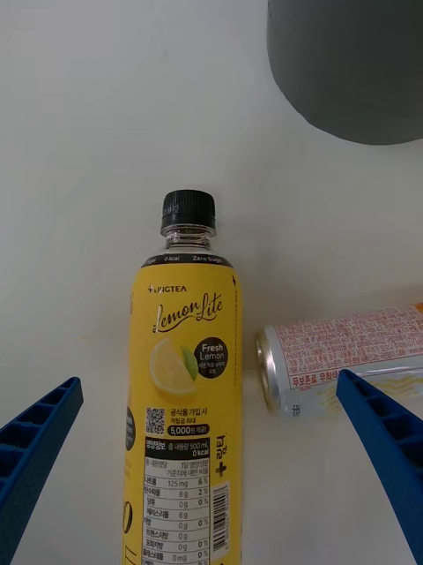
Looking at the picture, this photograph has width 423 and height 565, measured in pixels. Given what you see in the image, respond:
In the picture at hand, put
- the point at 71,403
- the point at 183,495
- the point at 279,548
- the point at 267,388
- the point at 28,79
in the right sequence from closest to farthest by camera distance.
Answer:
1. the point at 71,403
2. the point at 183,495
3. the point at 267,388
4. the point at 279,548
5. the point at 28,79

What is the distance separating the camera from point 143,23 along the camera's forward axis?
252mm

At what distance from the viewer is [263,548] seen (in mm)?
211

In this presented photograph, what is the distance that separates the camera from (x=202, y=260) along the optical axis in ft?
0.58

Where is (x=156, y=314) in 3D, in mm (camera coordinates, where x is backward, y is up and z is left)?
(-168, -15, 26)

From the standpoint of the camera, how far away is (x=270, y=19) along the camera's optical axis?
0.715ft

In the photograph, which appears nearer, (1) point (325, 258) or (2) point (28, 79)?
(1) point (325, 258)

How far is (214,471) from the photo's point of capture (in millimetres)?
163

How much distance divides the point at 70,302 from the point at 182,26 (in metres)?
0.21

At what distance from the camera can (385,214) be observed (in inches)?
9.11

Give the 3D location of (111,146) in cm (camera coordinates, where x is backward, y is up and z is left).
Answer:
(-24.2, 9.7, 7.0)

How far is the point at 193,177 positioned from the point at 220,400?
148mm

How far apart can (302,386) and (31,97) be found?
10.51 inches

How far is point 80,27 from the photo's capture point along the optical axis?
0.25 meters

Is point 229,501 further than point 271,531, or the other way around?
point 271,531

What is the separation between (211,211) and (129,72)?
0.14 meters

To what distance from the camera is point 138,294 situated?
0.18m

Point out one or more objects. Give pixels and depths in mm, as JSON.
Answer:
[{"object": "black screw cap", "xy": [187, 207], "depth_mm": 189}, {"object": "can", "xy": [349, 360], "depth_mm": 173}]
